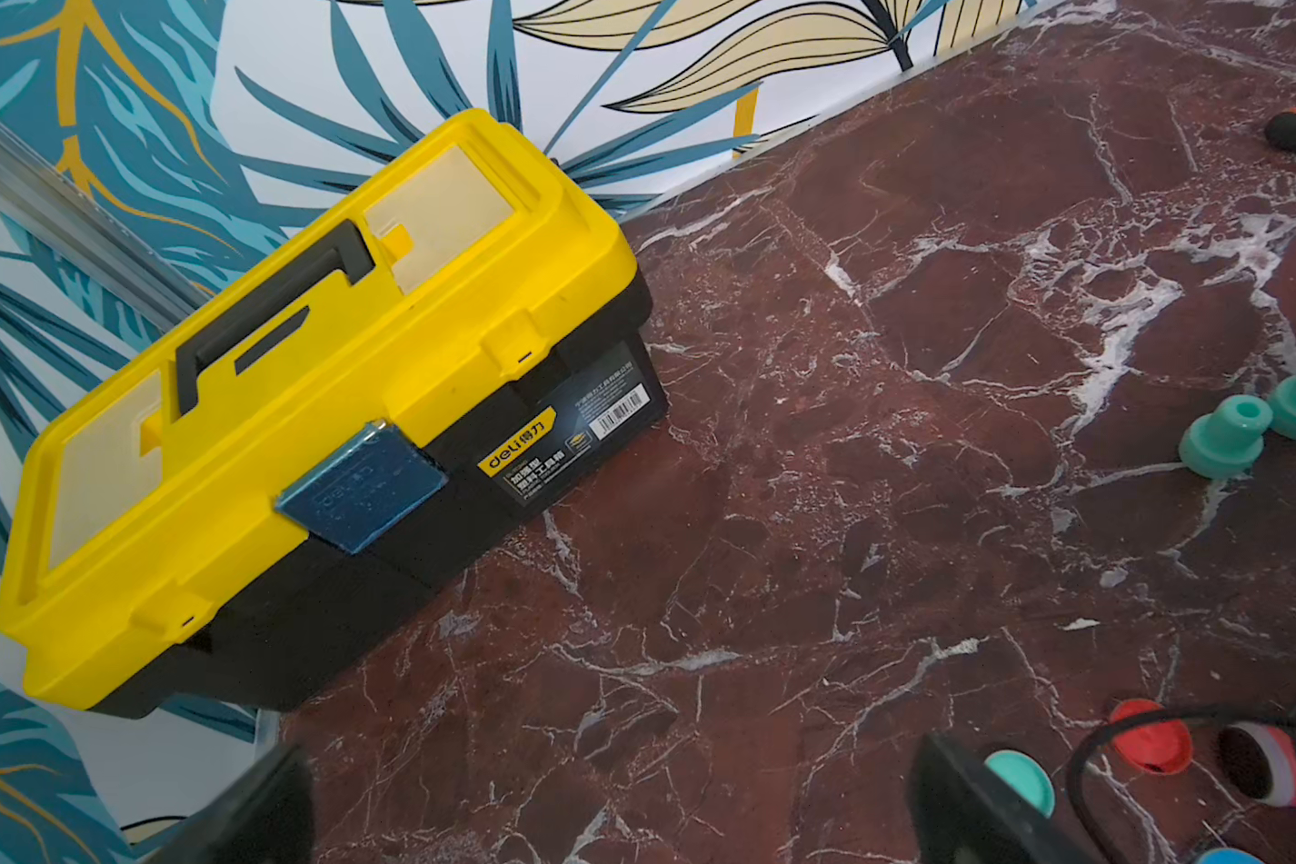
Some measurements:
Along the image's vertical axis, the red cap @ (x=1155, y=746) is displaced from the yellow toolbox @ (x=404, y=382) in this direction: down.
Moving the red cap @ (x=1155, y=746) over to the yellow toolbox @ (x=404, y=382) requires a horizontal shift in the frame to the left.
